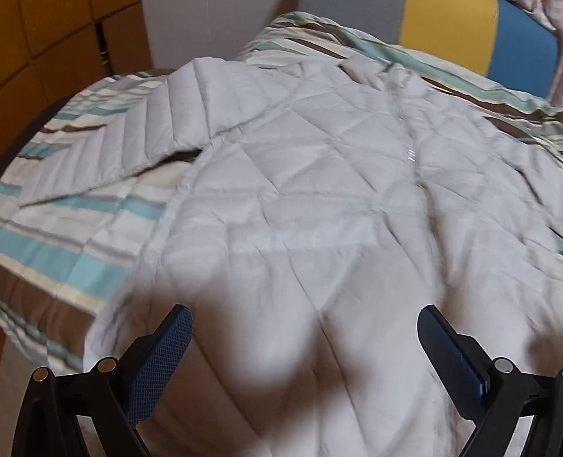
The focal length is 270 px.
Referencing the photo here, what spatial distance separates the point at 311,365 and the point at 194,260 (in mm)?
118

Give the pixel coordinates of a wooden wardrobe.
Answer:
(29, 46)

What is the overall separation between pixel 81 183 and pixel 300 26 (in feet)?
2.746

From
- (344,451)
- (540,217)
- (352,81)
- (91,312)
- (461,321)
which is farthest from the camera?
(352,81)

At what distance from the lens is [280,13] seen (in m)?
1.013

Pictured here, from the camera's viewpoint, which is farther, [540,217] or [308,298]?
[540,217]

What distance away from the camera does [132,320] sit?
17.2cm

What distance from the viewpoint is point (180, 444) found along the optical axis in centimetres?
13.7

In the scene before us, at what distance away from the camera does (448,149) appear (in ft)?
1.012

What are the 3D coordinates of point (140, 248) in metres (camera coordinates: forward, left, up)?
(0.252, 0.144, -0.020)

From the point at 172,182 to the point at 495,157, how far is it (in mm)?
466

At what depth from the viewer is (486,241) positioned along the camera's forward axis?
218mm

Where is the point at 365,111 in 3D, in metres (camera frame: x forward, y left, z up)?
(0.355, -0.116, 0.169)

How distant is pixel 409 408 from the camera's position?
0.479 feet

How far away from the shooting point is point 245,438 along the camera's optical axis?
138 mm

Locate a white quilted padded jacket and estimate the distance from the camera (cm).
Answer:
(305,211), 24.7 cm

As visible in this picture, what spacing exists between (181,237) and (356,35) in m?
0.905

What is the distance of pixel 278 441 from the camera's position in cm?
13.9
